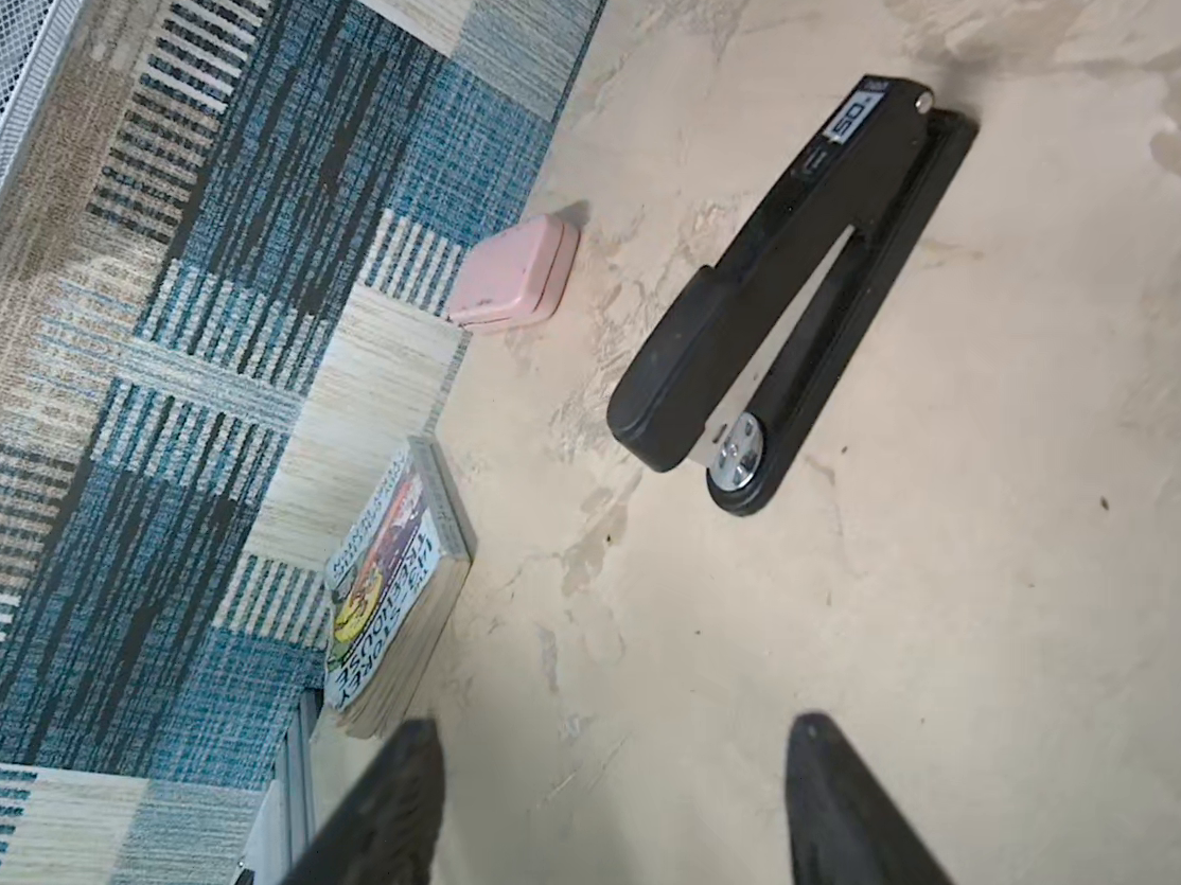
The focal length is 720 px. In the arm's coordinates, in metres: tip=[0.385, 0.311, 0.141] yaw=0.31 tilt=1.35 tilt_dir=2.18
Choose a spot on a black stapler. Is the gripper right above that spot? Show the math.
Black stapler: pixel (722, 392)
Going straight down, the gripper lands at: (1079, 856)
Error right in the image ≈ -0.045 m
Error up in the image ≈ 0.128 m
Image right, in the arm's axes = (cos(yaw), sin(yaw)) = (cos(0.31), sin(0.31)) = (0.952, 0.305)
Image up, in the arm's axes = (-sin(yaw), cos(yaw)) = (-0.305, 0.952)
Move = error right × image right + error up × image up = -0.045 × (0.952, 0.305) + 0.128 × (-0.305, 0.952) = (-0.082, 0.108) m
Goal = tip + move = (0.385, 0.311) + (-0.082, 0.108) = (0.303, 0.419) m
Distance to move = √((-0.082)² + 0.108²) = 0.136 m
Lined up (within 0.02 m)? 0.136 ≥ 0.02, so no
